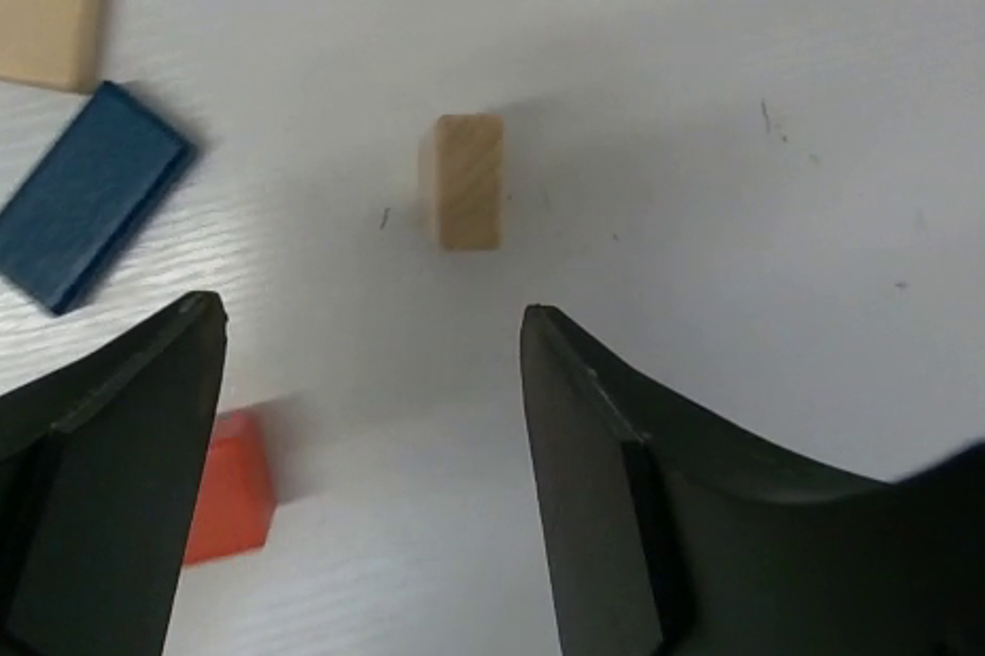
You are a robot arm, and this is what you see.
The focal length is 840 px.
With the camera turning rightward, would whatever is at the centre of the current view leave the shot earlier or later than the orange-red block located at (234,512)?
later

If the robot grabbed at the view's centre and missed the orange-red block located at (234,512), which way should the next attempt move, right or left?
left

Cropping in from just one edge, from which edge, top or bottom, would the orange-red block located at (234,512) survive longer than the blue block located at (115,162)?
top

